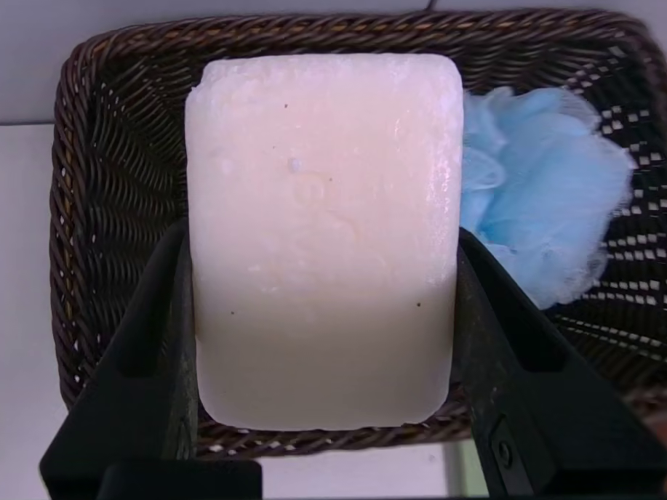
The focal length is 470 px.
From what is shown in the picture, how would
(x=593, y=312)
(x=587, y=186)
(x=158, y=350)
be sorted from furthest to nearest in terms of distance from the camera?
(x=593, y=312)
(x=587, y=186)
(x=158, y=350)

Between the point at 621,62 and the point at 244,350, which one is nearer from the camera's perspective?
the point at 244,350

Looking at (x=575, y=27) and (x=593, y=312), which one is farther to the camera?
(x=593, y=312)

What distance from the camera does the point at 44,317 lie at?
0.290 meters

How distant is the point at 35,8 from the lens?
0.693ft

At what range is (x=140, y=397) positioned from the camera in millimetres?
76

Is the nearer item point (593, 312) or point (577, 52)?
point (577, 52)

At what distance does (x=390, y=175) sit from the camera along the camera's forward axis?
0.106m

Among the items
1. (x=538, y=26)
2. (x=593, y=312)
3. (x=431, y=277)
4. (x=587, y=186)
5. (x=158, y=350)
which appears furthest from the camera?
(x=593, y=312)

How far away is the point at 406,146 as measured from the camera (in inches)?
4.16

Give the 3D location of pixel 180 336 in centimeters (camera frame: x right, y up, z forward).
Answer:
(-3.0, -1.7, 9.0)

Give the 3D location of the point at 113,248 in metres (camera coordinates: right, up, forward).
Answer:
(-0.112, 0.001, 0.228)

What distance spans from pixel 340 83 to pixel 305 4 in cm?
15.5

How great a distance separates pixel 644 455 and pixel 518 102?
0.171 meters

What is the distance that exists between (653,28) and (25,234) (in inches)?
15.81

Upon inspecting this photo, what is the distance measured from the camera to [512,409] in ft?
0.276

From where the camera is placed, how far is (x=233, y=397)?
11.5 cm

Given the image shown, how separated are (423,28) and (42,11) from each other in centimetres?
18.8

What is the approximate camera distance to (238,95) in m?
0.102

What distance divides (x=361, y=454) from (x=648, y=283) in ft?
0.605

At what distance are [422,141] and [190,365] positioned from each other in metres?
0.070

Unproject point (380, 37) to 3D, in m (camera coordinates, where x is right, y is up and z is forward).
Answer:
(0.023, 0.105, 0.233)

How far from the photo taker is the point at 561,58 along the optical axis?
0.259 m
